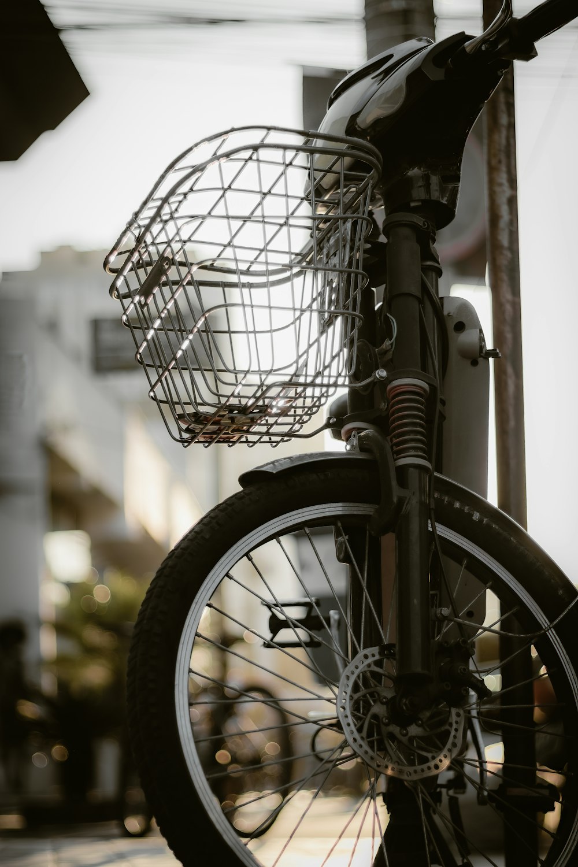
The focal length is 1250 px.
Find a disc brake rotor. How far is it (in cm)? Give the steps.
Location: (391, 733)
Endpoints: (342, 674), (444, 768)
Span in pixels = √((444 - 342)² + (768 - 674)²) = 139 px
True span ≈ 14.8 cm
Depth = focal length × true span / span in pixels = 1250 × 14.8 / 139 = 133.1 cm
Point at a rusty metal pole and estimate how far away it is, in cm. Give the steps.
Location: (508, 455)
Endpoints: (496, 0), (520, 862)
Span in pixels = √((520 - 496)² + (862 - 0)²) = 862 px
True span ≈ 130.5 cm
Depth = focal length × true span / span in pixels = 1250 × 130.5 / 862 = 189.2 cm
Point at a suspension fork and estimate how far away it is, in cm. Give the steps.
Location: (413, 442)
Endpoints: (410, 217), (413, 709)
Span in pixels = √((413 - 410)² + (709 - 217)²) = 492 px
True span ≈ 55.0 cm
Depth = focal length × true span / span in pixels = 1250 × 55.0 / 492 = 139.7 cm
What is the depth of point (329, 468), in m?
1.378
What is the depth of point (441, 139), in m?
1.492
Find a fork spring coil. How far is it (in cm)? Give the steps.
Location: (408, 422)
Endpoints: (406, 379), (410, 465)
Span in pixels = √((410 - 406)² + (465 - 379)²) = 86 px
True span ≈ 9.6 cm
Depth = focal length × true span / span in pixels = 1250 × 9.6 / 86 = 139.5 cm
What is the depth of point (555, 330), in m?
2.287
